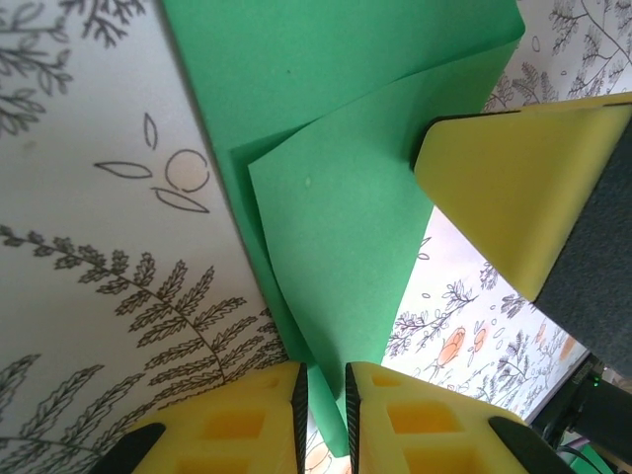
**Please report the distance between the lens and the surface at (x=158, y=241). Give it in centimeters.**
6.4

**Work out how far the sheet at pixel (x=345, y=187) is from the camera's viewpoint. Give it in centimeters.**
8.6

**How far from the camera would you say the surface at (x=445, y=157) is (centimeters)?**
8.5

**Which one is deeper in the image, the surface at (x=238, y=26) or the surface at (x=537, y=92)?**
surface at (x=537, y=92)

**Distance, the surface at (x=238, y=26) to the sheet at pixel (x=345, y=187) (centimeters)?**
3.9

